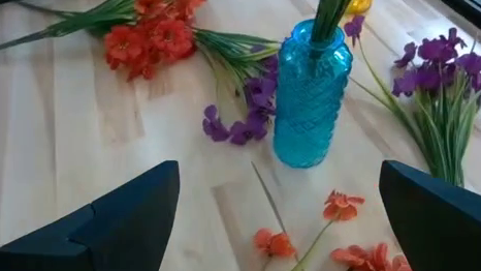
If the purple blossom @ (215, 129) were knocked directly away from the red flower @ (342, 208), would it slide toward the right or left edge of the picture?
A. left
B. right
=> A
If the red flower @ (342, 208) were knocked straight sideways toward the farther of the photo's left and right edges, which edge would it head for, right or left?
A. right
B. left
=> B
